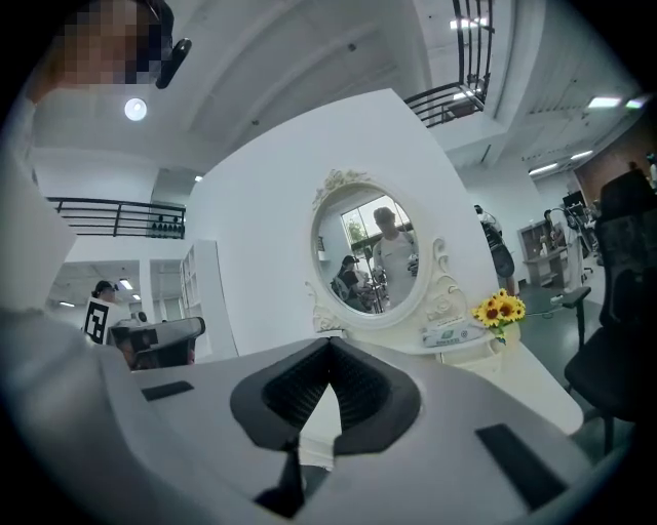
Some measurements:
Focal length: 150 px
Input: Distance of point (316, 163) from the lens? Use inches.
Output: 30.2 inches.
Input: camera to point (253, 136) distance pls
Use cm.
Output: 347.2 centimetres.
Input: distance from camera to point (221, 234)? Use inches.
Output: 55.6 inches.
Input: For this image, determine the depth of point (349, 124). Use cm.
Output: 67.2 centimetres.
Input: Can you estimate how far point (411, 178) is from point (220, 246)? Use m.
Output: 1.720 metres.
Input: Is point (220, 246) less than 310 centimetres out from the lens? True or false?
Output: True.
